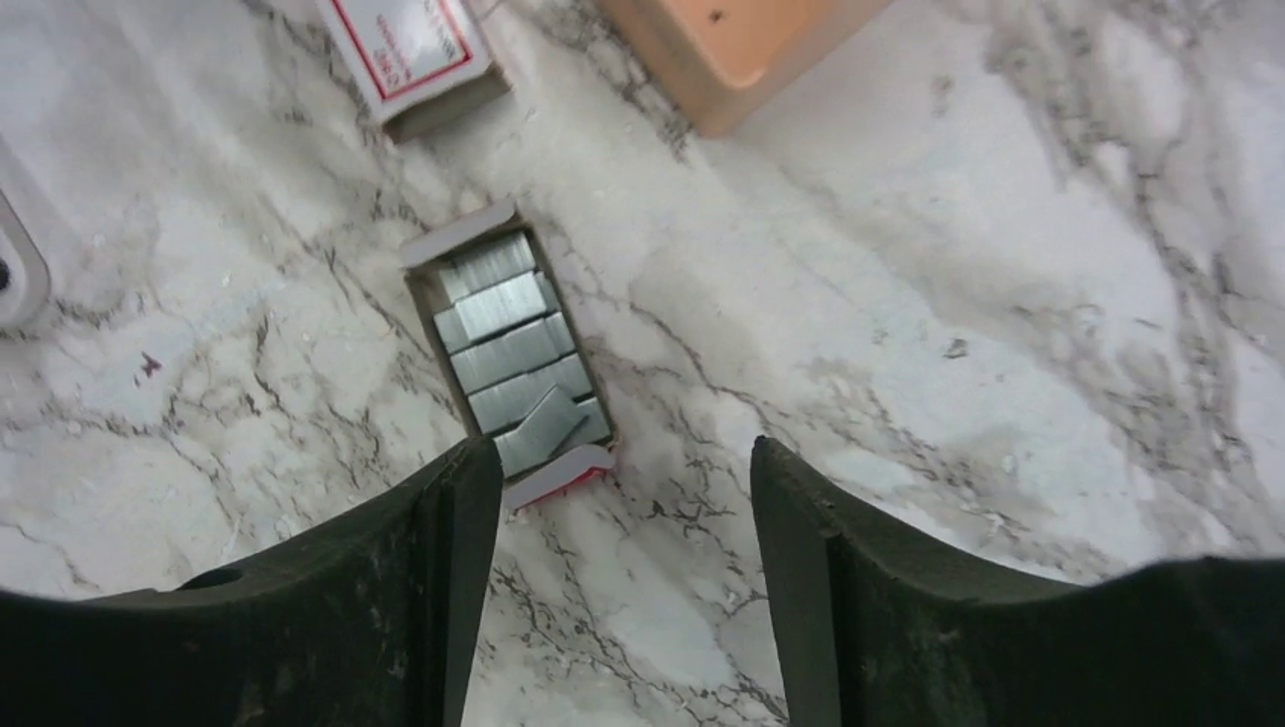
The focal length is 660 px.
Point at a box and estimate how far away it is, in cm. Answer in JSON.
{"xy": [475, 264], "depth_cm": 18.4}
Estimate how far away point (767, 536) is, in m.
0.131
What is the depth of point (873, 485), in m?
0.207
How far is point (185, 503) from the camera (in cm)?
19.3
